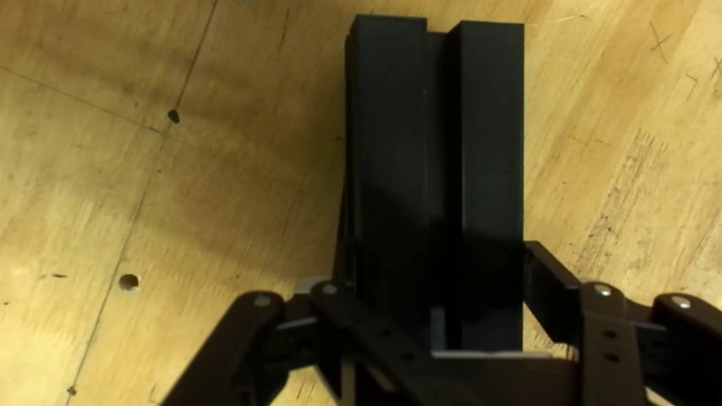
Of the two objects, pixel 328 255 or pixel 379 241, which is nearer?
pixel 379 241

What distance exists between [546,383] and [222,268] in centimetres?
17.6

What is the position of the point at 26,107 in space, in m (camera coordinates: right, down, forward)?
(-0.160, -0.047, 0.198)

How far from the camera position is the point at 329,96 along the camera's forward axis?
0.696 ft

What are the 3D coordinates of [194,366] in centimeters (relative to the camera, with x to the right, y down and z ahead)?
(-3.6, 3.5, 9.0)

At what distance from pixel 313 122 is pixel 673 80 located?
20.0cm

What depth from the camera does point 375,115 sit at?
13.7cm

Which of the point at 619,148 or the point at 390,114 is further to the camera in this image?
the point at 619,148

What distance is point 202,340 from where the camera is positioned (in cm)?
22.8

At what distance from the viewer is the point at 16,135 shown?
0.200 meters

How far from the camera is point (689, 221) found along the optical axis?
24.7 cm

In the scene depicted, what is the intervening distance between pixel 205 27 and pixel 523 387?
0.201 m

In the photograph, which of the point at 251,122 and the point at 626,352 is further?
the point at 251,122

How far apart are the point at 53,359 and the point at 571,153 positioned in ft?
0.992

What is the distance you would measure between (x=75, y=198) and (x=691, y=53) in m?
0.335

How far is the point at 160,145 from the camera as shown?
20.7 centimetres

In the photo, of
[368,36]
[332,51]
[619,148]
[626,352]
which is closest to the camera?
[626,352]

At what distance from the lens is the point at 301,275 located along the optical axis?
22.8cm

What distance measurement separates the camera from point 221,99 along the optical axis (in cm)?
20.7

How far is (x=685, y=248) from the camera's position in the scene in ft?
0.820

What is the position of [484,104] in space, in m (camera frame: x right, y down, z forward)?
(0.042, -0.034, 0.141)

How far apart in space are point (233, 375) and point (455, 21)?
0.195m

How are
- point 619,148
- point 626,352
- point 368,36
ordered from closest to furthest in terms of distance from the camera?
point 626,352 < point 368,36 < point 619,148
